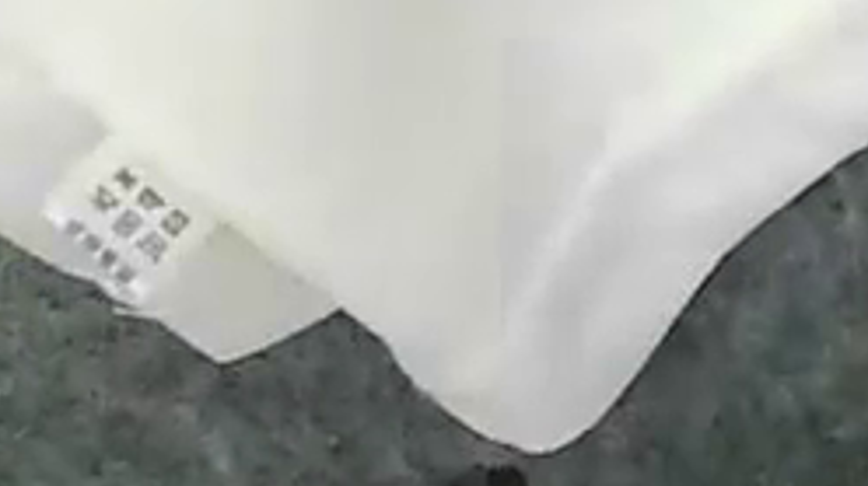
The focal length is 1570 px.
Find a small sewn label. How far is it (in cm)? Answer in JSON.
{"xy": [127, 218], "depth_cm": 18.2}
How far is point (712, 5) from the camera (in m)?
0.18
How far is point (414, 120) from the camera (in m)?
0.18
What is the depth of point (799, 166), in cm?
19.1
